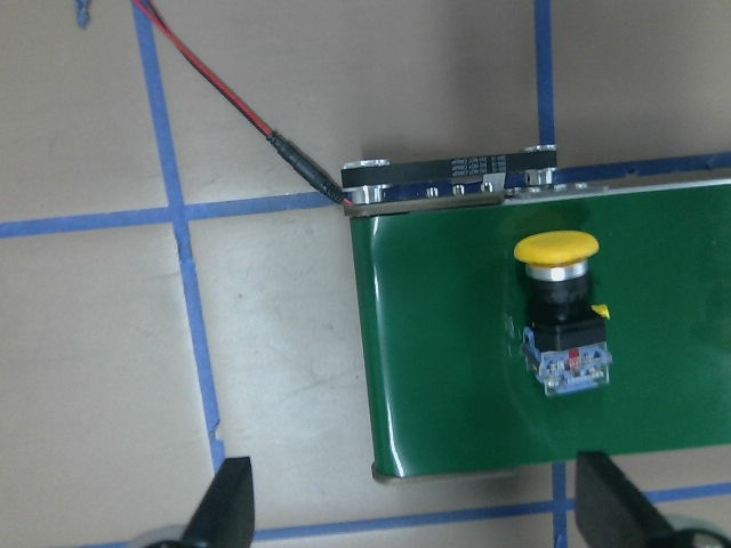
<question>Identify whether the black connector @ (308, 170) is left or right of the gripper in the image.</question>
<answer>Left for the black connector @ (308, 170).</answer>
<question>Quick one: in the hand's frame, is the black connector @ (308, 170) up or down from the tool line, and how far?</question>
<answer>It's 103 millimetres up in the gripper's frame.</answer>
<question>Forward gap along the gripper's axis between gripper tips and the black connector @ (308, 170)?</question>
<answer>Around 183 millimetres forward.</answer>
